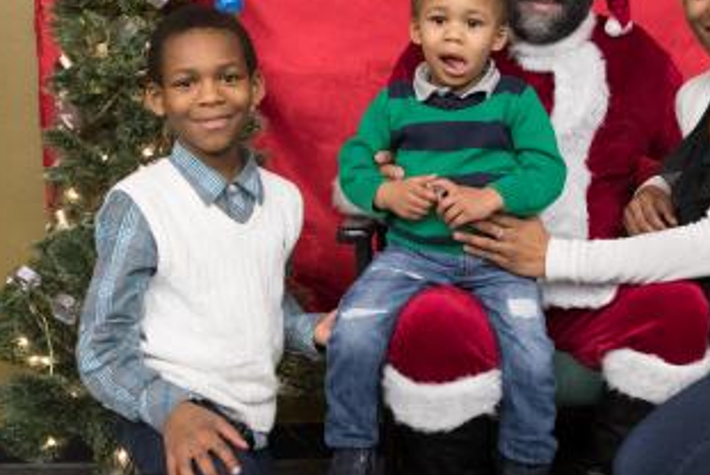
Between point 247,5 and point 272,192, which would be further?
point 247,5

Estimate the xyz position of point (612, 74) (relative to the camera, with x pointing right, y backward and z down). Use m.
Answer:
(0.60, -2.42, -0.38)

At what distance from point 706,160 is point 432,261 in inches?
23.7

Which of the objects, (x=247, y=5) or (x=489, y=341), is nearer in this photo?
(x=489, y=341)

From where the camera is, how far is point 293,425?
3.18 meters

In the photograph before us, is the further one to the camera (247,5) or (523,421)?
(247,5)

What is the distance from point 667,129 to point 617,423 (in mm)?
762

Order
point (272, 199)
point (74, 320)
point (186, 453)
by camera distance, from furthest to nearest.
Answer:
point (74, 320)
point (272, 199)
point (186, 453)

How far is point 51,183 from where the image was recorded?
2.79 m

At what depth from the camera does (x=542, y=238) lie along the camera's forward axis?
82.7 inches

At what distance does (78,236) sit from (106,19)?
1.71ft

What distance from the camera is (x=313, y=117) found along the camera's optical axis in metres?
2.98

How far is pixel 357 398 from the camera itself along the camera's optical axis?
2.06m

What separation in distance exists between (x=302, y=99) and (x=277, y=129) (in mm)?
112

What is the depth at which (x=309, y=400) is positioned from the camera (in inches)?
124

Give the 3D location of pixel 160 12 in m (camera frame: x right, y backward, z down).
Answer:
(-0.47, -2.63, -0.55)

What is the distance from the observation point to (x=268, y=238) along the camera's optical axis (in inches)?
80.9

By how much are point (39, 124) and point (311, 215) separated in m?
0.83

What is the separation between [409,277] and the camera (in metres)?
2.16

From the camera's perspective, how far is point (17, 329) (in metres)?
2.66

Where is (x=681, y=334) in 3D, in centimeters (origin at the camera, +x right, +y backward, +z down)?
(63, -200, 19)

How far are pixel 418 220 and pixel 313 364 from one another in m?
0.73

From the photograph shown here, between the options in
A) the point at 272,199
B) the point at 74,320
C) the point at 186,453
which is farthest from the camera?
the point at 74,320
